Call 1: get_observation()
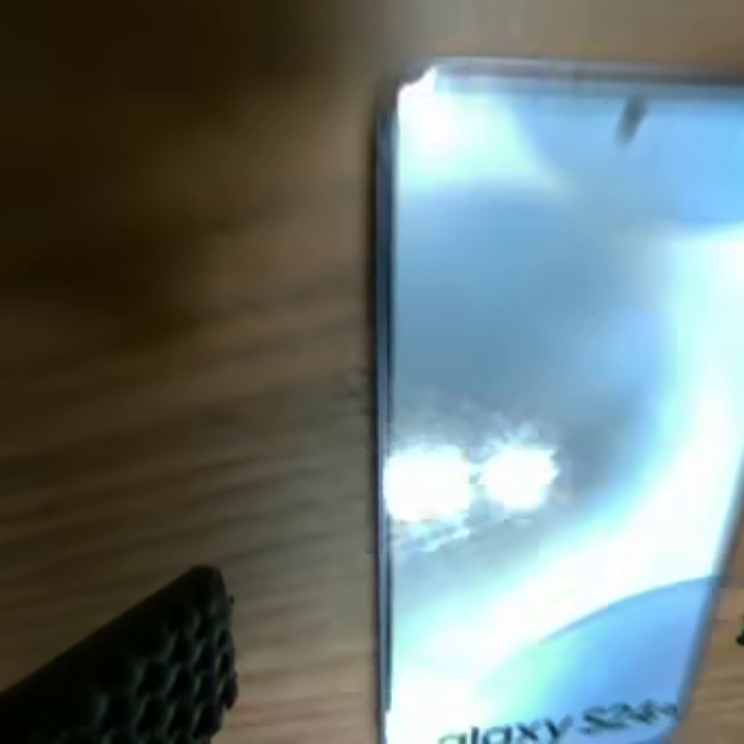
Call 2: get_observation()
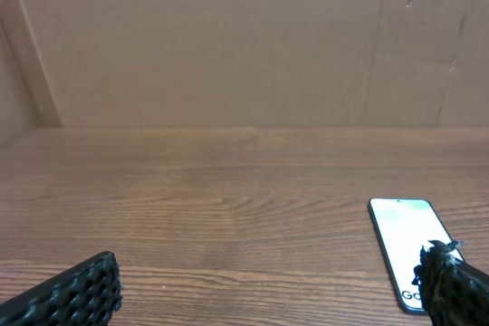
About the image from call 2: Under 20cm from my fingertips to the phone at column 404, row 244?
No
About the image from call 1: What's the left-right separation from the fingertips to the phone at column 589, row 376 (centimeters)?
2.3cm right
